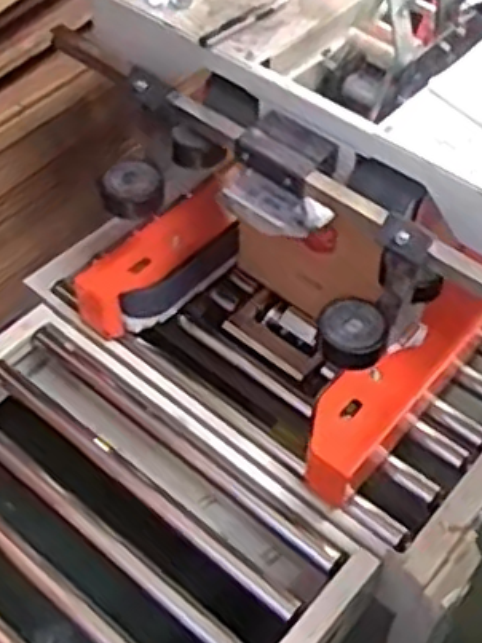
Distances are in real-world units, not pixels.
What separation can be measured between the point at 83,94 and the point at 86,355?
0.440 meters

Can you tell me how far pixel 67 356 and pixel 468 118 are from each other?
0.636 m

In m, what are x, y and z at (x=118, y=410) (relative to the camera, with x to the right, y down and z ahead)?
(-0.164, 0.120, 1.238)

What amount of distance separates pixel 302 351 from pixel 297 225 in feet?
1.018

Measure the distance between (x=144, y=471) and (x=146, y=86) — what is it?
50.7cm

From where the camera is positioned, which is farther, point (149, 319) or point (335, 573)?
point (149, 319)

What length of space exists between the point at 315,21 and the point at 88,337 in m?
0.512

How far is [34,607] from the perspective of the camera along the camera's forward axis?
1.513m

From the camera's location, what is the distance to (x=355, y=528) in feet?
3.468

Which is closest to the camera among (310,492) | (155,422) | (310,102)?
(310,102)

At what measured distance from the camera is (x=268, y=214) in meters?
1.006

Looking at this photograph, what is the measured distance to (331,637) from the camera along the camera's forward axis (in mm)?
1065

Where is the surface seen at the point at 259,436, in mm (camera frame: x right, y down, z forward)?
(26, 158, 1250)

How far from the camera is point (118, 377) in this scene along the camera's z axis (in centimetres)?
126.2

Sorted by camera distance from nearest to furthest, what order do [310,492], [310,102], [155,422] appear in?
[310,102] < [310,492] < [155,422]

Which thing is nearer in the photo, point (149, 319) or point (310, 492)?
point (310, 492)

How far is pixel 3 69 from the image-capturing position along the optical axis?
1261mm

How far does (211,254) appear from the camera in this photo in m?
1.226

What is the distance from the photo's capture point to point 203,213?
1.237 m

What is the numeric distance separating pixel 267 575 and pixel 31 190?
28.39 inches

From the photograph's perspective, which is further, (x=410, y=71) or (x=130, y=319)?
(x=130, y=319)

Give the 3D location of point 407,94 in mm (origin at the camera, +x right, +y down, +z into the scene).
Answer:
(188, -256, 986)

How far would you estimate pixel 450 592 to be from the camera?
107.2 centimetres
